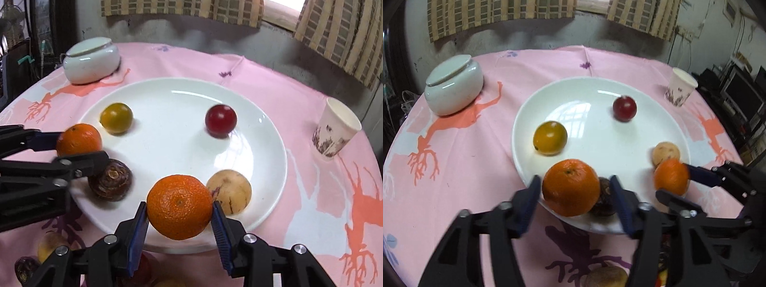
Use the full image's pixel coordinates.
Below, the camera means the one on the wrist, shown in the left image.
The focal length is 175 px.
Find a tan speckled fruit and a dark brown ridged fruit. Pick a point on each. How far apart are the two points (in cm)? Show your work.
Tan speckled fruit: at (230, 192), depth: about 13.8 cm
Dark brown ridged fruit: at (111, 179), depth: about 14.9 cm
Offset across the image: about 10.4 cm
Depth offset = 14.9 - 13.8 = 1.1 cm
Total distance = sqrt(offset across the image^2 + depth offset^2) = sqrt(10.4^2 + 1.1^2) = 10.5 cm
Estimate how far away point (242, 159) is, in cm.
20.1
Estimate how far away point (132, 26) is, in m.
0.803
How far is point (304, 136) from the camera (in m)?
0.235
